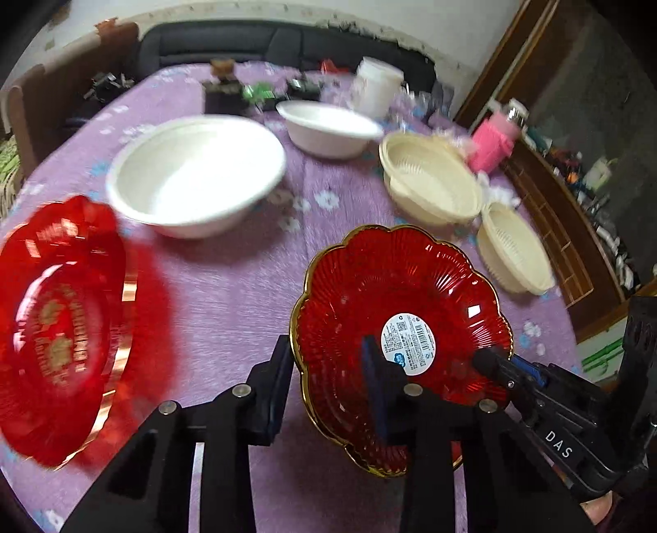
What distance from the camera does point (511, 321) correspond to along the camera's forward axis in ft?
0.817

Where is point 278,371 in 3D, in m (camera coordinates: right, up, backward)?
(-0.019, -0.037, -0.092)

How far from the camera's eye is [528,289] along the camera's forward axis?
0.750ft

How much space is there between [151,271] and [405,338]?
7.68 inches

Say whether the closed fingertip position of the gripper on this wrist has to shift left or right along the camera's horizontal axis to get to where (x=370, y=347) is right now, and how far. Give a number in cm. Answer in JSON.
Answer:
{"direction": "right", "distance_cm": 2.0}

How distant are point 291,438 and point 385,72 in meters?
0.512

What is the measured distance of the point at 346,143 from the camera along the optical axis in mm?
249

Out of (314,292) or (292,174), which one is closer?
(314,292)

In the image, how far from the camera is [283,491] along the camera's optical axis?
0.115m

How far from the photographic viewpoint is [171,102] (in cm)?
28.5

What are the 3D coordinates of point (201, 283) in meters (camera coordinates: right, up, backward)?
(-0.094, -0.005, -0.172)

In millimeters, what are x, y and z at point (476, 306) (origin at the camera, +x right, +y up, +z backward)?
(117, -24, -173)

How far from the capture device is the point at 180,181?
0.201 meters

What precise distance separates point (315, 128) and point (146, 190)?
17.7 centimetres

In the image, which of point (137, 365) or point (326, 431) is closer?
point (326, 431)

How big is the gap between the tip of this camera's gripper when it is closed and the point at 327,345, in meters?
0.005

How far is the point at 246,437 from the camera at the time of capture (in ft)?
0.213

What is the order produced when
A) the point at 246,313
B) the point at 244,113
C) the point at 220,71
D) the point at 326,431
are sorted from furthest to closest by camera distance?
the point at 244,113
the point at 220,71
the point at 246,313
the point at 326,431

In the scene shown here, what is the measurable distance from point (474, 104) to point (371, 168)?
1542 millimetres

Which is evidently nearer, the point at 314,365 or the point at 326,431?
the point at 326,431

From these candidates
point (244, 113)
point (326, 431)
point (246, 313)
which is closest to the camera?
point (326, 431)

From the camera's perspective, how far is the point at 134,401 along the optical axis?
11.4 cm

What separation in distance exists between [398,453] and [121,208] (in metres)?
0.222

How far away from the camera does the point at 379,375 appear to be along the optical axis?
0.091m

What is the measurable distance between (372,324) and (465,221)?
0.173m

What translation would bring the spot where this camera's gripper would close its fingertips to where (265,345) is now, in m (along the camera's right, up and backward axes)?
(-0.042, -0.013, -0.034)

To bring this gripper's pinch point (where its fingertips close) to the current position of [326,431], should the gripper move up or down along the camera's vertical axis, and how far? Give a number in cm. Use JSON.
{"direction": "down", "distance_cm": 3.6}
